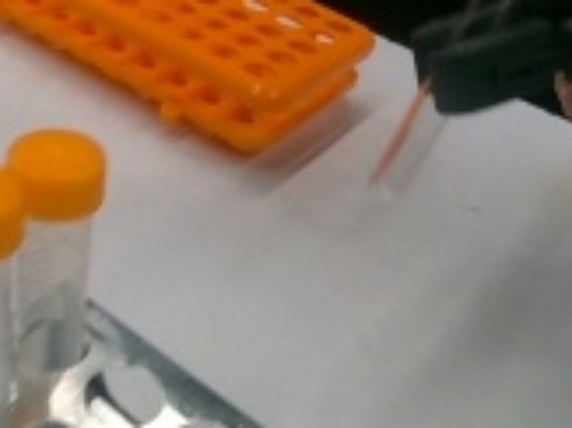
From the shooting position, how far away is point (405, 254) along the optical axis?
37.3 cm

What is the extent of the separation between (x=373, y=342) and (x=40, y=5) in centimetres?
27.5

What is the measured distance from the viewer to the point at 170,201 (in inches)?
14.17

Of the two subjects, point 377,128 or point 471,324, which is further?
point 377,128

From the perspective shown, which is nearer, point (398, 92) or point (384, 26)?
point (398, 92)

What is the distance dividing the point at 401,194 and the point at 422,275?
0.061 metres

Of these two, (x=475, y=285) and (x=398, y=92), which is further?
(x=398, y=92)

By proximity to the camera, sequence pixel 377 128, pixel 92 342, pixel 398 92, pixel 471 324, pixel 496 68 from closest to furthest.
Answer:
pixel 92 342
pixel 496 68
pixel 471 324
pixel 377 128
pixel 398 92

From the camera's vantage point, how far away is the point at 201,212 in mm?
360

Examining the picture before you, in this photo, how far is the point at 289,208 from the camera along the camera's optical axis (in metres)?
0.379

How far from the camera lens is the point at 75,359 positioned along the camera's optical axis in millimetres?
184

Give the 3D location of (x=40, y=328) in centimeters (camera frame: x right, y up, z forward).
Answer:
(-5.5, -2.6, 17.0)

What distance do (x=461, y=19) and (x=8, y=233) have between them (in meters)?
0.175

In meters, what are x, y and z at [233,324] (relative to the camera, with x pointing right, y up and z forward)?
(-0.022, -0.044, 0.311)

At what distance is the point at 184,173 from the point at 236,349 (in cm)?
11.1

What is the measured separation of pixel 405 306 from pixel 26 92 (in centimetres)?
22.5

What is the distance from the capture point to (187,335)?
0.300 meters

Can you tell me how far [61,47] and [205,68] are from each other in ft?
0.333

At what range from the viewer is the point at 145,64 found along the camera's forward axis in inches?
16.41

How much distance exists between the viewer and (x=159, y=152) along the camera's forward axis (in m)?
0.388

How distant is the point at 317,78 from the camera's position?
399 mm

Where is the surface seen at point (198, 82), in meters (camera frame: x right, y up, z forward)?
(-0.047, 0.071, 0.404)

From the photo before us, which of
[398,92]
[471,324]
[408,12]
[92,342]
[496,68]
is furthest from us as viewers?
[408,12]
